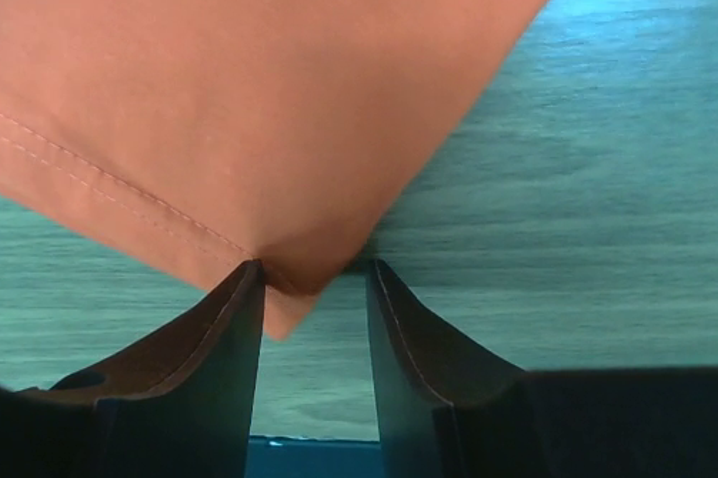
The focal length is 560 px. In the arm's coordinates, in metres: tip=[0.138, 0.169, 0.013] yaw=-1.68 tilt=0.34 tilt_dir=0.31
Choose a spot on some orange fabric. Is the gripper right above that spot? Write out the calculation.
Orange fabric: pixel (204, 59)
Where the gripper would land: (317, 260)
Gap right in the image ~ -0.024 m
Gap up in the image ~ 0.057 m
Image right, in the arm's axes = (cos(yaw), sin(yaw)) = (cos(-1.68), sin(-1.68)) = (-0.109, -0.994)
Image up, in the arm's axes = (-sin(yaw), cos(yaw)) = (0.994, -0.109)
Move = gap right * image right + gap up * image up = -0.024 * (-0.109, -0.994) + 0.057 * (0.994, -0.109) = (0.059, 0.018) m
Goal = tip + move = (0.138, 0.169) + (0.059, 0.018) = (0.197, 0.187) m
Length of the move = sqrt(0.059**2 + 0.018**2) = 0.062 m
Lined up (within 0.02 m)? 0.062 >= 0.02, so no
